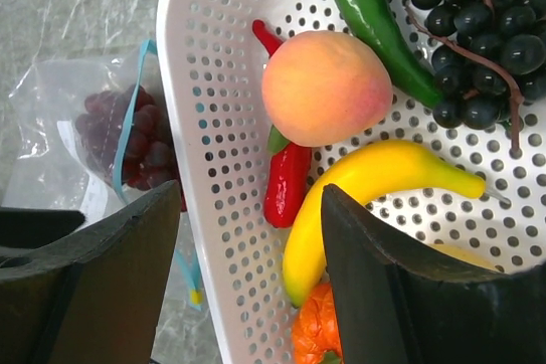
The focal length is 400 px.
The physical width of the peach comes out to 0.07 m.
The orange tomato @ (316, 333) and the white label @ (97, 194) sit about 0.32 m from each other.
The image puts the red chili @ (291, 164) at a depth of 0.28 m.
